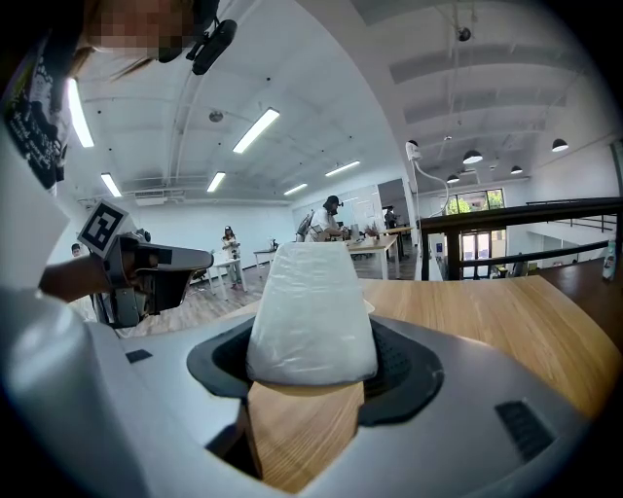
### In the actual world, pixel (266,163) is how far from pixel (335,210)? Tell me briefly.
Approximately 3.68 metres.

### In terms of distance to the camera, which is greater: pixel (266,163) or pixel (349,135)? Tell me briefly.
The more distant is pixel (266,163).

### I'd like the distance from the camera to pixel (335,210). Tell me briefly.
That's 2.26 metres.

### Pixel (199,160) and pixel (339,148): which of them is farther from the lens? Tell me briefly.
Pixel (339,148) is deeper.

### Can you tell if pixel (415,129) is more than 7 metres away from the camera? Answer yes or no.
no

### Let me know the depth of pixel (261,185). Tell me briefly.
It's about 5.57 metres away.

